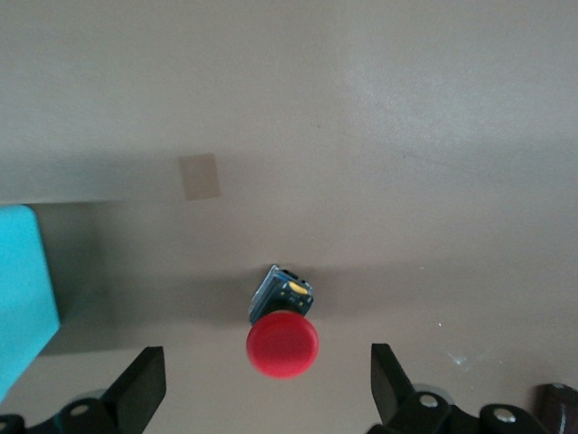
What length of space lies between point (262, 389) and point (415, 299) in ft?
0.453

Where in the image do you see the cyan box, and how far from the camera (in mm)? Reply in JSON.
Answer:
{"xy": [24, 289], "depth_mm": 212}

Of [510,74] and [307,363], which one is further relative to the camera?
[510,74]

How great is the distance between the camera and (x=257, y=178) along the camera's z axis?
238 mm

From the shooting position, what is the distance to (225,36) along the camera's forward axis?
21.7 cm

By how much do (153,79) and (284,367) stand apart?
19.0 centimetres

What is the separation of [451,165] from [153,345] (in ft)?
0.830

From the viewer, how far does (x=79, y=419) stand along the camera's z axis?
3.86 inches

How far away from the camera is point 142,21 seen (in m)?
0.212

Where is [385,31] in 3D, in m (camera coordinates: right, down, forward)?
(0.060, -0.121, 0.222)

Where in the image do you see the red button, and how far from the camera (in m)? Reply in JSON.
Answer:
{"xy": [283, 334], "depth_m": 0.181}

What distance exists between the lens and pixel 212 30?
0.707 ft

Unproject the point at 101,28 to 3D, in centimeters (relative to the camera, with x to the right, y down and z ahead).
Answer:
(-11.6, -11.7, 21.1)

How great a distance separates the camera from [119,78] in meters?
0.218

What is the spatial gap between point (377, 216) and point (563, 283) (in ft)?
0.527

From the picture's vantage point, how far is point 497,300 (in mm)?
270

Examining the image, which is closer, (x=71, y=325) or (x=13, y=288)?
(x=13, y=288)

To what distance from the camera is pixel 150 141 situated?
228 millimetres

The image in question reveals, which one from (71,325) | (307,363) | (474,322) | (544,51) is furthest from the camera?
(474,322)
